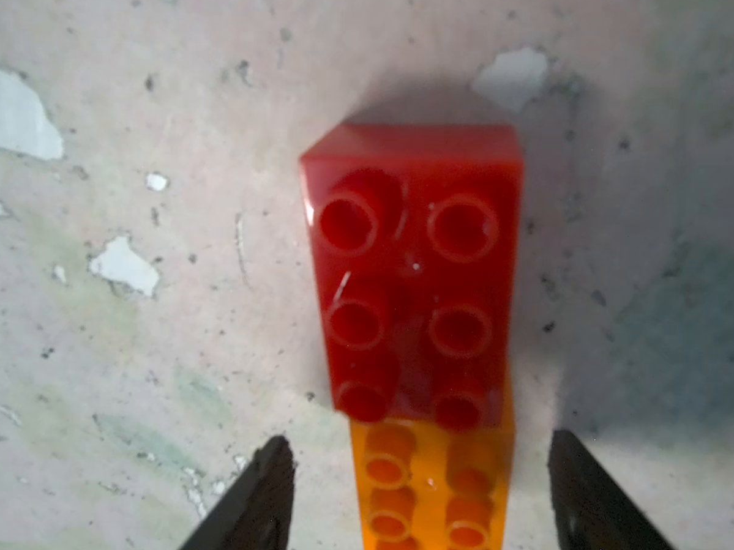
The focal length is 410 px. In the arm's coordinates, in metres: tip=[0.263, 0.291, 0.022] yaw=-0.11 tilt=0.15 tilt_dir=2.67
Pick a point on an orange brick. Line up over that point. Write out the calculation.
Orange brick: pixel (428, 497)
Going straight down, the gripper lands at: (412, 449)
Offset right in the picture: about 0.004 m
Offset up in the picture: about 0.000 m
Picture right, in the arm's axes = (cos(yaw), sin(yaw)) = (cos(-0.11), sin(-0.11)) = (0.994, -0.110)
Picture up, in the arm's axes = (-sin(yaw), cos(yaw)) = (0.110, 0.994)
Move = offset right * picture right + offset up * picture up = 0.004 * (0.994, -0.110) + 0.000 * (0.110, 0.994) = (0.004, 0.000) m
Goal = tip + move = (0.263, 0.291) + (0.004, 0.000) = (0.267, 0.291) m
Distance to move = sqrt(0.004^2 + 0.000^2) = 0.004 m
Lined up before the move (within 0.02 m)? 0.004 < 0.02, so yes
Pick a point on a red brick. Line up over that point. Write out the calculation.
Red brick: pixel (414, 267)
Going straight down, the gripper lands at: (412, 449)
Offset right in the picture: about 0.001 m
Offset up in the picture: about 0.052 m
Picture right, in the arm's axes = (cos(yaw), sin(yaw)) = (cos(-0.11), sin(-0.11)) = (0.994, -0.110)
Picture up, in the arm's axes = (-sin(yaw), cos(yaw)) = (0.110, 0.994)
Move = offset right * picture right + offset up * picture up = 0.001 * (0.994, -0.110) + 0.052 * (0.110, 0.994) = (0.007, 0.052) m
Goal = tip + move = (0.263, 0.291) + (0.007, 0.052) = (0.270, 0.343) m
Distance to move = sqrt(0.007^2 + 0.052^2) = 0.052 m
Lined up before the move (within 0.02 m)? 0.052 >= 0.02, so no
